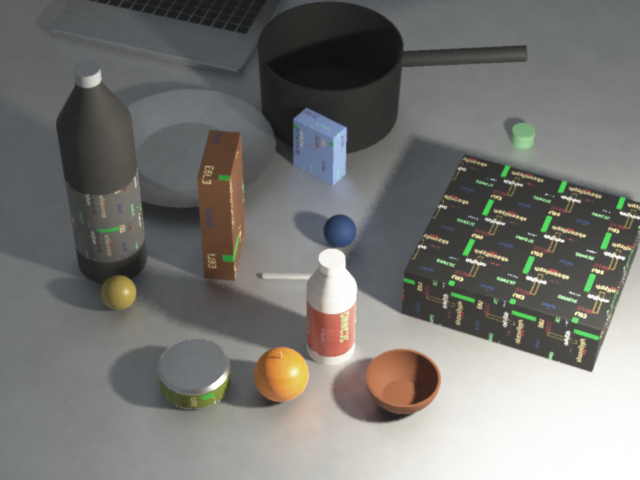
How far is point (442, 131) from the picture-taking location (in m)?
2.062

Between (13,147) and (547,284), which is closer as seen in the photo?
(547,284)

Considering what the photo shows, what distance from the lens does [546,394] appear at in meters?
1.733

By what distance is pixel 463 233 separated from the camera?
5.937 ft

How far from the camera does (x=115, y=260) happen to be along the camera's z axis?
182.3 cm

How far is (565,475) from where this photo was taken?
5.418 ft

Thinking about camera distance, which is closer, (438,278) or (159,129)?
(438,278)

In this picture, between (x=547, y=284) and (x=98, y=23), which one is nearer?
(x=547, y=284)

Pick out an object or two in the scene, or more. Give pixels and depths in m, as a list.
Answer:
- pot (344, 62): 2.149 m
- box (221, 204): 1.763 m

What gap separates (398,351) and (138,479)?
0.337 meters

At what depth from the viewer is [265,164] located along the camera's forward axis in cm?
198.1

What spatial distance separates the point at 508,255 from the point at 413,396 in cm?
21.2

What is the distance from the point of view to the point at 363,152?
79.91 inches

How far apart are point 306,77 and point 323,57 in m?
0.040

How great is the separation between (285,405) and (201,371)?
0.106 meters

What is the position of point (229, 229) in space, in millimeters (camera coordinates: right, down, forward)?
(-110, -13, 1792)

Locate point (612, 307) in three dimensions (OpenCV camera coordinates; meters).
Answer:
(0.352, 0.081, 1.768)

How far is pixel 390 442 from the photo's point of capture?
66.22 inches
